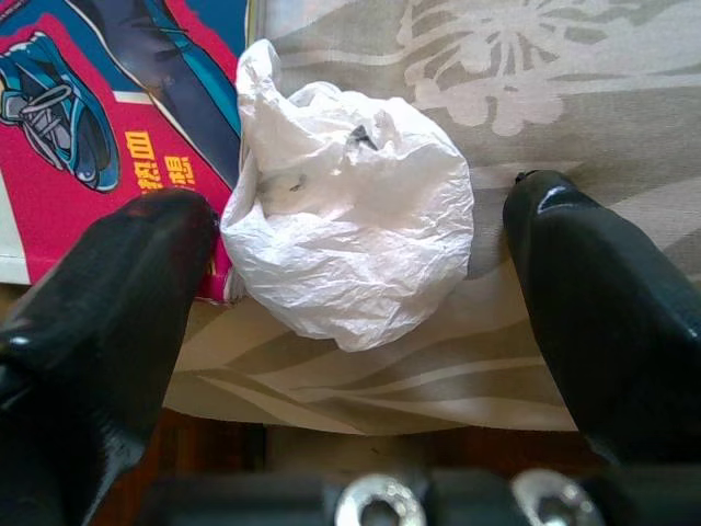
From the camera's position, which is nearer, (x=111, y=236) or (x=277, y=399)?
(x=111, y=236)

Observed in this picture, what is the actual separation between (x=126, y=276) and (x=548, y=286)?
0.229ft

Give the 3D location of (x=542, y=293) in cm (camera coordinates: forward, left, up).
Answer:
(8.2, -3.6, -0.6)

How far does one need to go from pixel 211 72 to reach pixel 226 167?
0.021 meters

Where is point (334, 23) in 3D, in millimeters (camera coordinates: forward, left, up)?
(100, 3, 54)

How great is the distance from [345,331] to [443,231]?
2.8 centimetres

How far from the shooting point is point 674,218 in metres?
0.091

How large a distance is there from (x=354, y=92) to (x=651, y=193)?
0.067m

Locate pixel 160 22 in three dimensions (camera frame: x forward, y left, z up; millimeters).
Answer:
(99, 42, 53)

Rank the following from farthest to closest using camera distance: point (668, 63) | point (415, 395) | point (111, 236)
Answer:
point (415, 395) > point (668, 63) > point (111, 236)

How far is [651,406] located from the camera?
5.7 cm

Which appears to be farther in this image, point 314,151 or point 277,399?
point 277,399

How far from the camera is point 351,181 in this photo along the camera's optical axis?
0.285 feet

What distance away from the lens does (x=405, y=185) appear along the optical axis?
8.7cm

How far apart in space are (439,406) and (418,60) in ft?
0.282

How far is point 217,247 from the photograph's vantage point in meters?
0.097

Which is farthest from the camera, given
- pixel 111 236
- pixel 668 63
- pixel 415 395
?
pixel 415 395

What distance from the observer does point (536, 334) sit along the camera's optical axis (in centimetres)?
8.7

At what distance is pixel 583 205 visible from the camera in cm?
7.7

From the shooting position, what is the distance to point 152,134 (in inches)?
4.03

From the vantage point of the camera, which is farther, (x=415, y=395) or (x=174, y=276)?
(x=415, y=395)

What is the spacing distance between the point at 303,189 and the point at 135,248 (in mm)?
36

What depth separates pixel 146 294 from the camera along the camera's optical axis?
6.4cm
